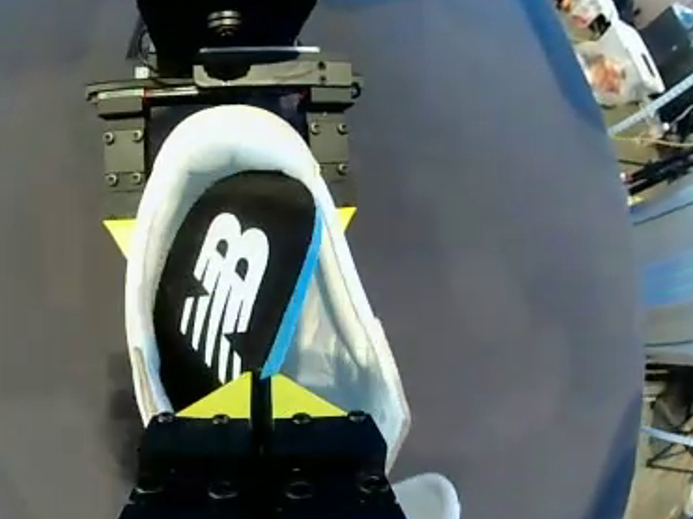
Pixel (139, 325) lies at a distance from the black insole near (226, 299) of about thirty-two millimetres.
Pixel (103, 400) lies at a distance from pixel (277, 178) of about one hundred sixty-seven millimetres.
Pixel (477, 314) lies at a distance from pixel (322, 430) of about one hundred ninety-seven millimetres.
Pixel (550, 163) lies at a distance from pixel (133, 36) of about three hundred fifty-three millimetres.
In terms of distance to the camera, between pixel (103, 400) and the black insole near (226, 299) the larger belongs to pixel (103, 400).
